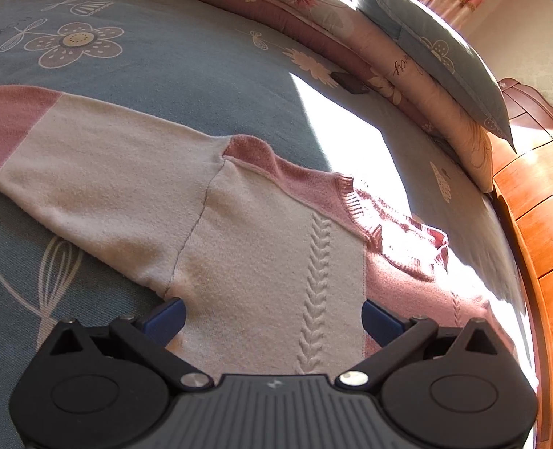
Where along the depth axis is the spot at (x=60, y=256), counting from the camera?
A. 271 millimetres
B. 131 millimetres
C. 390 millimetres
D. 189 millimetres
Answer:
B
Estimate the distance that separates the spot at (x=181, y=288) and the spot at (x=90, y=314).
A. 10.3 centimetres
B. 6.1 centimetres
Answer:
B
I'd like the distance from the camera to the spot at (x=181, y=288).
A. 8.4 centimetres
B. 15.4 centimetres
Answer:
B
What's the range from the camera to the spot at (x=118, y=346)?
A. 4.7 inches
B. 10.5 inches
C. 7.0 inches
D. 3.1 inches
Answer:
D
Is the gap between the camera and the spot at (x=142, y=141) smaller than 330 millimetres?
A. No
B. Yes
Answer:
B
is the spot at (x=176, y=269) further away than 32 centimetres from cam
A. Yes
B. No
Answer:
B
